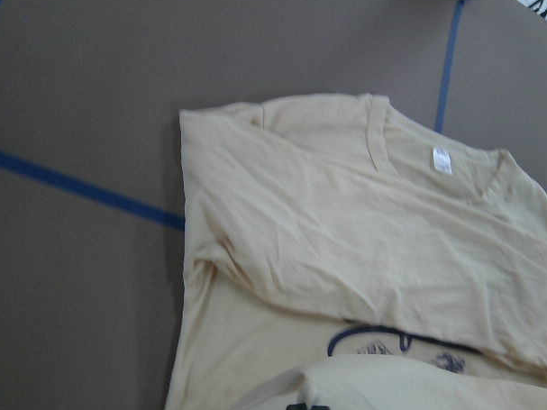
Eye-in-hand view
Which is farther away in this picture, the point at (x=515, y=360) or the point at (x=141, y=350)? the point at (x=515, y=360)
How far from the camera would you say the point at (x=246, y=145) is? 33.2 cm
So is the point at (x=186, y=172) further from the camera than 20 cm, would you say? yes
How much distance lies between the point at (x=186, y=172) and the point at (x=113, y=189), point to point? 5.3 cm
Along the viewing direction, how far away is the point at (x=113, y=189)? 30.2 cm
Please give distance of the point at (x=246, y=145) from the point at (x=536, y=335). 32.6 cm
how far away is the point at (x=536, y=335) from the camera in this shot 39.3 cm
